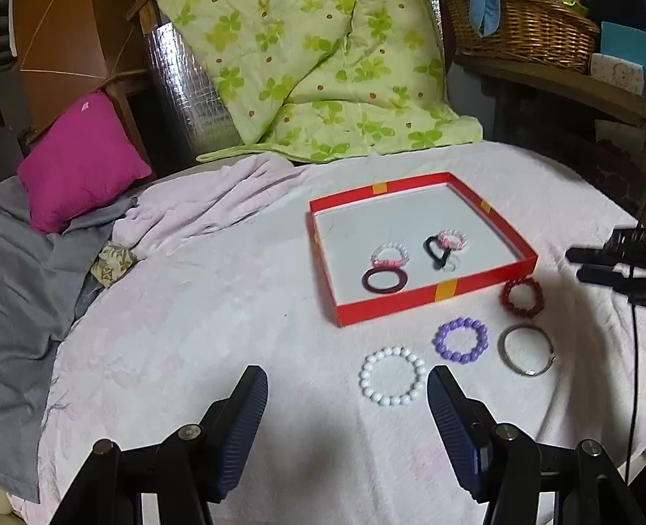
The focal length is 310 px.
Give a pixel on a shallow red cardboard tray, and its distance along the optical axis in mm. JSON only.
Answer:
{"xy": [491, 228], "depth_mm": 415}

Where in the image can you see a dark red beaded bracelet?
[522, 297]

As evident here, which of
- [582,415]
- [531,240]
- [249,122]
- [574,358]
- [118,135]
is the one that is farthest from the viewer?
[249,122]

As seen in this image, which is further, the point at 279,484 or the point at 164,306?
the point at 164,306

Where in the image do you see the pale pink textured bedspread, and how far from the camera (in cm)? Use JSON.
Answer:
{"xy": [244, 309], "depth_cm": 39.8}

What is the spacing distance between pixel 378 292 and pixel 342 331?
65 mm

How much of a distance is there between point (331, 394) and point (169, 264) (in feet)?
1.40

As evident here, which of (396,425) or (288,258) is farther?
(288,258)

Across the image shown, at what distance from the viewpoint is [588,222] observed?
0.40 m

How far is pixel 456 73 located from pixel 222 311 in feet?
3.72

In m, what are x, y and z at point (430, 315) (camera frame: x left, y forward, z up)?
(-0.118, 0.326, -0.058)

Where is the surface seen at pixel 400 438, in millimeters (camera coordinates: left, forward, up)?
(-66, 233, -152)

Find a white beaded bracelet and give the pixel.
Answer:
(392, 375)

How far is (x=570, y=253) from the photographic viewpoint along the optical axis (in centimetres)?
22.1

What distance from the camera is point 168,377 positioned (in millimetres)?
335

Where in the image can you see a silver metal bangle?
[526,350]

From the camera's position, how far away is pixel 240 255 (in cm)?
49.7

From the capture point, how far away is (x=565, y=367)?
9.04 inches

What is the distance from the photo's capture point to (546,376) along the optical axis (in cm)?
23.1

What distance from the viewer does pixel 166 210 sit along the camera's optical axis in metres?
0.65

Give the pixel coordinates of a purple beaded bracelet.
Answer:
[461,340]

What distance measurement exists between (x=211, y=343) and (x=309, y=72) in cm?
86.1

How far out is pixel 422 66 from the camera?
83.9 centimetres
